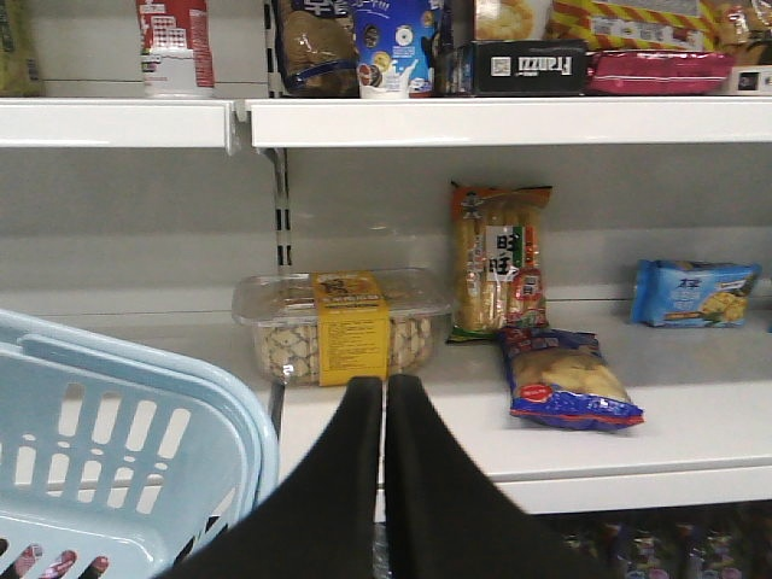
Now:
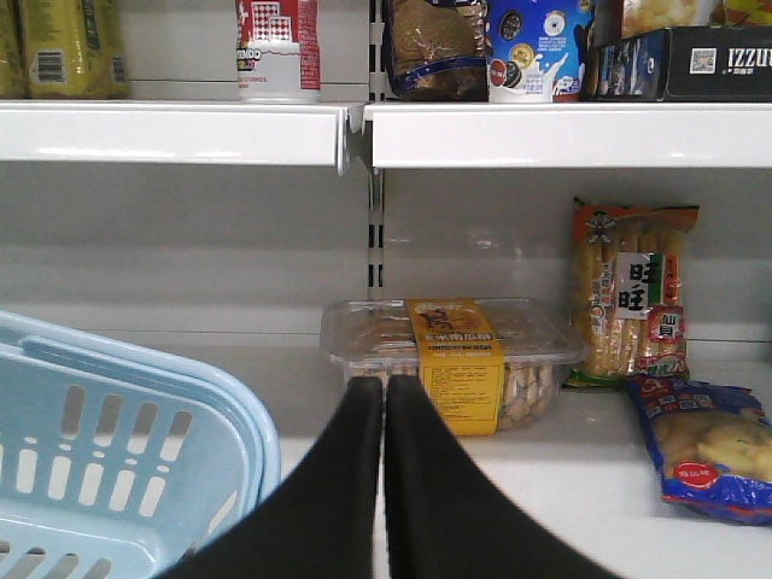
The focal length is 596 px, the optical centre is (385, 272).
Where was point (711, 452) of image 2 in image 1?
[551, 377]
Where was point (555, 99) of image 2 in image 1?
[410, 96]
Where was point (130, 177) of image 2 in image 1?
[46, 172]
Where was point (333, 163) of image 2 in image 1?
[223, 145]
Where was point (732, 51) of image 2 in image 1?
[521, 59]
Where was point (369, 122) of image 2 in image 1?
[249, 112]
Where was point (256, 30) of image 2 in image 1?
[156, 39]
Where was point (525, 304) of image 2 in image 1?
[412, 273]
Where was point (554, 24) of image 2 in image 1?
[404, 36]
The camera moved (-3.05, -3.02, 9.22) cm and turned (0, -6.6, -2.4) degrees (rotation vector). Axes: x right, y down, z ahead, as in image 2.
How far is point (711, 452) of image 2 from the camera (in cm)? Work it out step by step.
Match in image 1: (551, 377)
Lens distortion: small
Without the rotation = (551, 377) rotated by (0, 6.6, 2.4) degrees = (623, 390)
Disparity in x = 623 - 711 = -88 px
Pixels from centre = 623 - 385 = 238 px
Depth = (focal length × move right - pixels from centre × move ahead) / disparity = (596 × (-3.05) - 238 × 9.22) / (-88) = (-1817.8 - 2194.36) / (-88) = -4012.16 / (-88) = 45.6 cm
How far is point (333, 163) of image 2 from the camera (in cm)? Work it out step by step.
Match in image 1: (223, 145)
Lens distortion: small
Without the rotation = (223, 145) rotated by (0, 6.6, 2.4) degrees = (300, 143)
Disparity in x = 300 - 333 = -33 px
Pixels from centre = 300 - 385 = -85 px
Depth = (focal length × move right - pixels from centre × move ahead) / disparity = (596 × (-3.05) - (-85) × 9.22) / (-33) = (-1817.8 - (-783.7)) / (-33) = -1034.1 / (-33) = 31.3 cm
